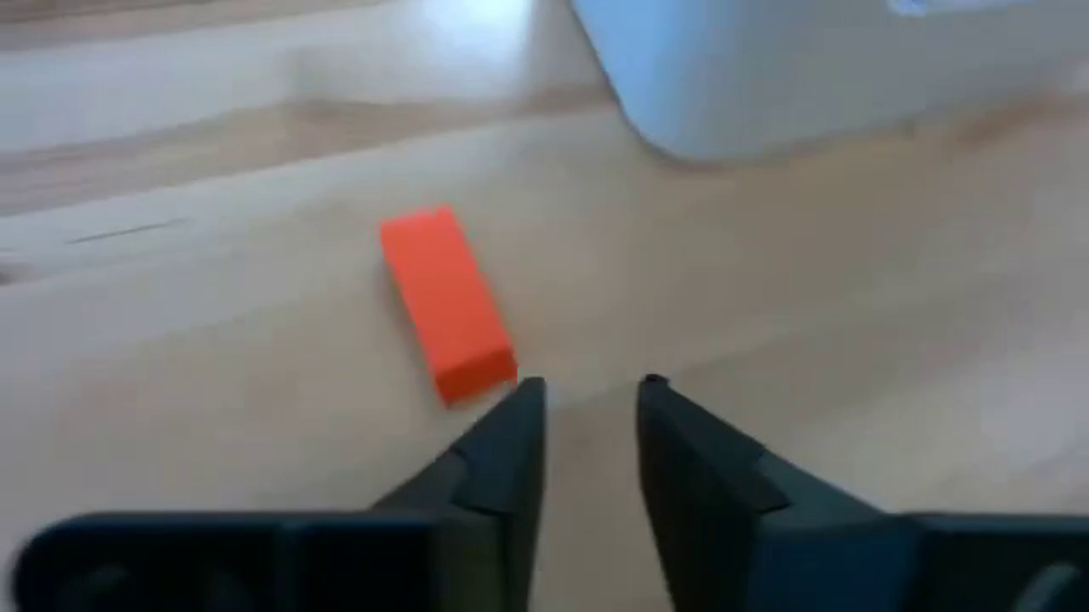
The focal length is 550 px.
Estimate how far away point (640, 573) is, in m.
0.119
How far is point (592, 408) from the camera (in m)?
0.133
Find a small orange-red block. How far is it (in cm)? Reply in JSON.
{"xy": [446, 303], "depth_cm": 13.5}
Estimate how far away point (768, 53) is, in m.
0.128
